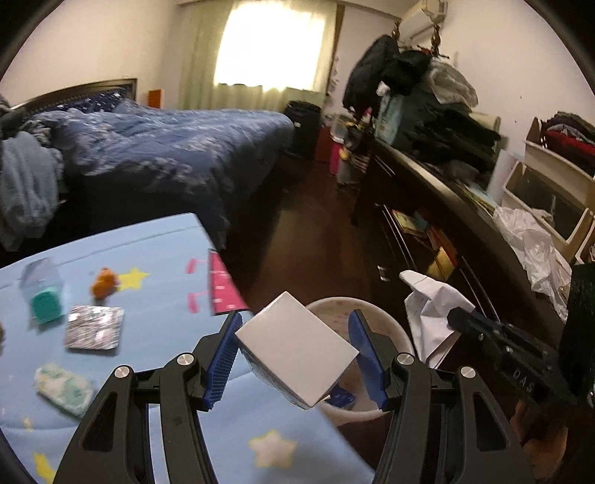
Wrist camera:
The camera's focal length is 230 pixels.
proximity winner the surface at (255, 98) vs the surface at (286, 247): The surface at (286, 247).
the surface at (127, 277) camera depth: 24.5 cm.
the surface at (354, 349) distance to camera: 9.7 cm.
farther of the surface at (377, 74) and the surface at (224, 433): The surface at (377, 74).
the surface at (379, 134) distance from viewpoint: 113.3 cm.
